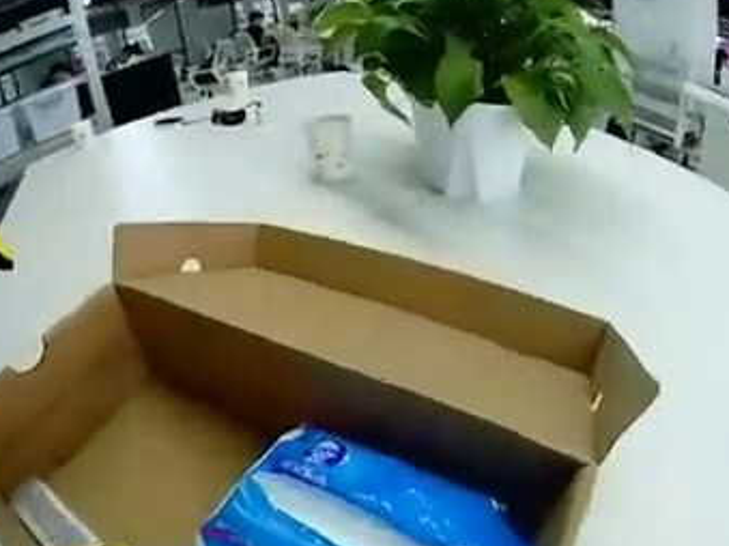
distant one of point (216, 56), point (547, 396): Point (216, 56).
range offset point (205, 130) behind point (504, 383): 781 mm.
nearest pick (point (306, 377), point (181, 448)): Point (306, 377).
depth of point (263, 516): 158 mm.
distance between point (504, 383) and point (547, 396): 24 mm.
